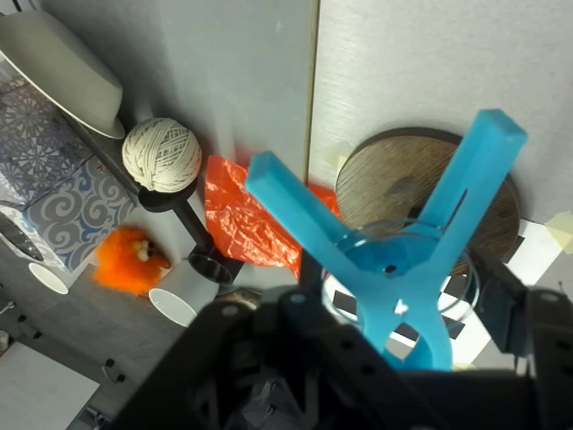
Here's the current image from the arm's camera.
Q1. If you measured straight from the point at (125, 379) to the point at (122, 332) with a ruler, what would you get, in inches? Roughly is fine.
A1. approx 52 inches

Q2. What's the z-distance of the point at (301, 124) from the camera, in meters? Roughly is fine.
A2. Depth: 0.40 meters.

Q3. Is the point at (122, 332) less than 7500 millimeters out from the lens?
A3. Yes

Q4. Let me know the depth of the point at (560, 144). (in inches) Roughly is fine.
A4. About 12 inches from the camera.

